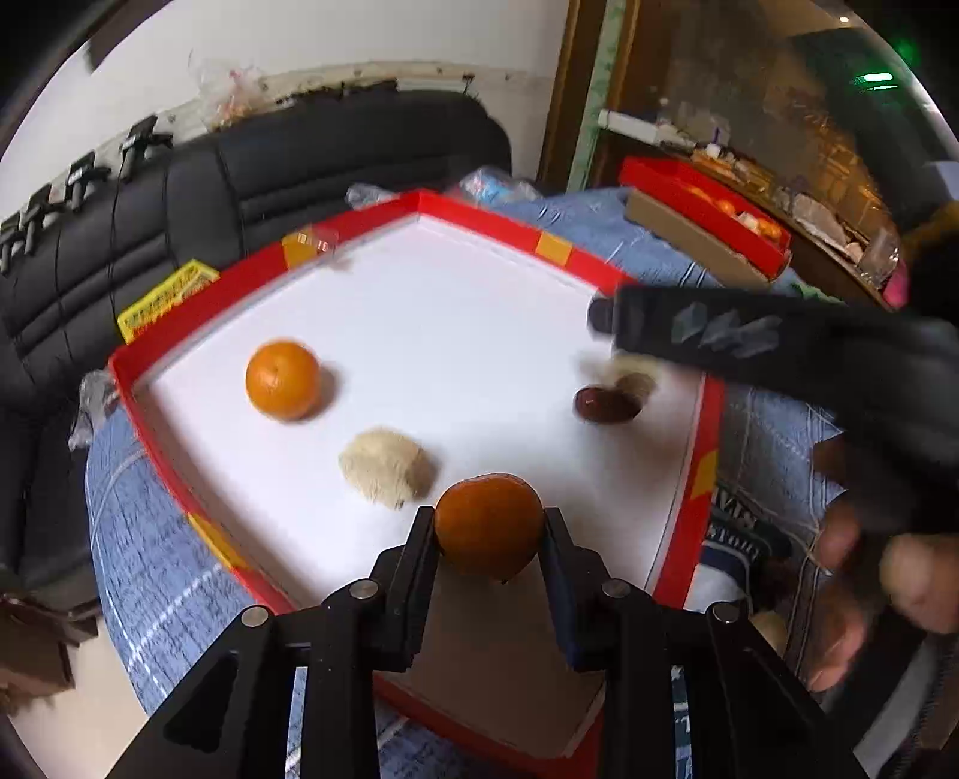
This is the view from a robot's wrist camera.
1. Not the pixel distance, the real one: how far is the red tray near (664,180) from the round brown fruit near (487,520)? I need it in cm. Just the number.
46.0
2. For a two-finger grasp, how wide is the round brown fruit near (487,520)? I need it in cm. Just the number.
3.2
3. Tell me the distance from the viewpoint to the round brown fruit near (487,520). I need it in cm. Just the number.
10.0
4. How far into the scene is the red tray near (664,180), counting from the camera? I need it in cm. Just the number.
33.7
